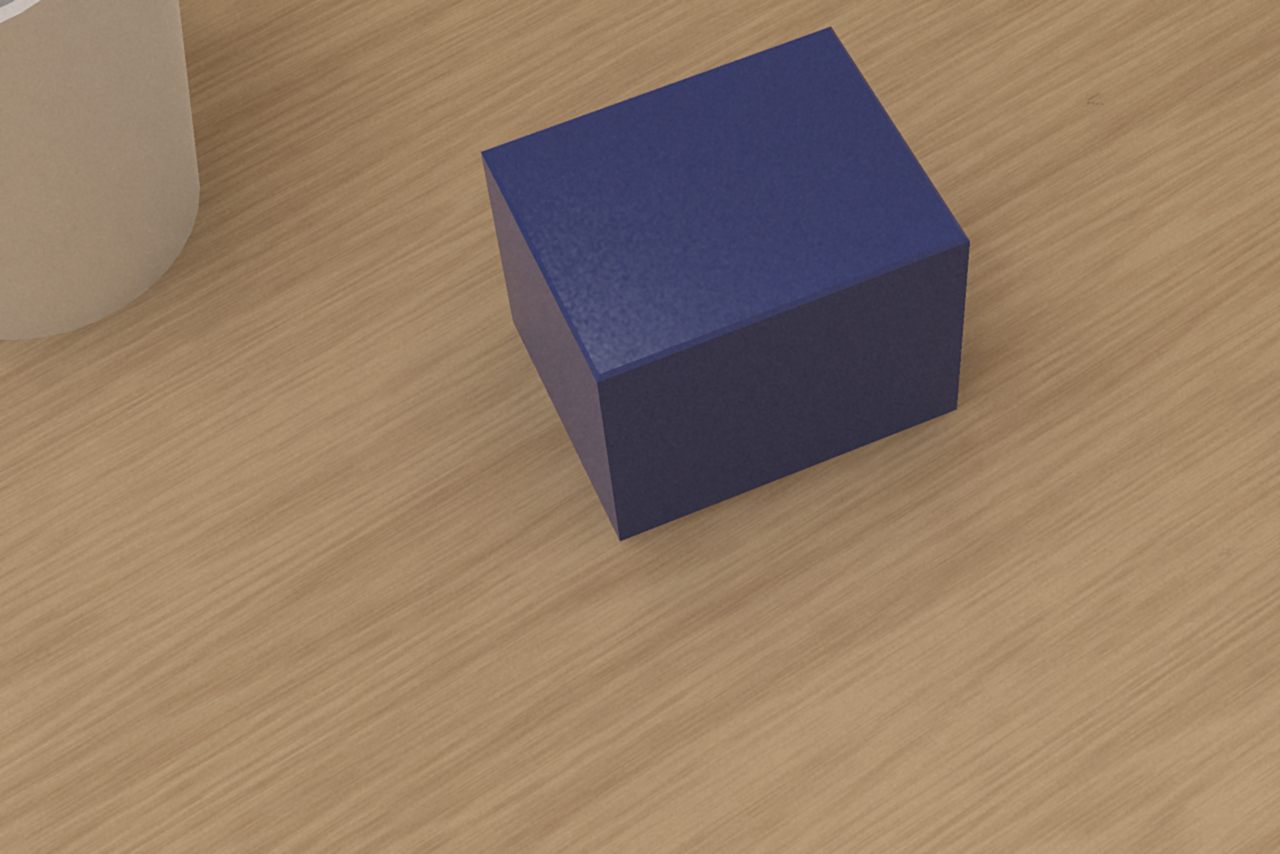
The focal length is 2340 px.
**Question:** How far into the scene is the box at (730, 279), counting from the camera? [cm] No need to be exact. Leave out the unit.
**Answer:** 38

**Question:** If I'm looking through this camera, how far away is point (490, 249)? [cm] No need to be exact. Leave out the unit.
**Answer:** 45

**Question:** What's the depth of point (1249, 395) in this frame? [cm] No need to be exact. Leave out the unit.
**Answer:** 42

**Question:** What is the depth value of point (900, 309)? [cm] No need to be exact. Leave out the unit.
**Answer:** 39

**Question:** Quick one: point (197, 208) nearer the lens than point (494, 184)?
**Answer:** no

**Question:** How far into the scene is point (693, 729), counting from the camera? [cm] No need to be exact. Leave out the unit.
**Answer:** 39

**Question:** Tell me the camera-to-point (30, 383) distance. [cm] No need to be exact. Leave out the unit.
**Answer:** 44

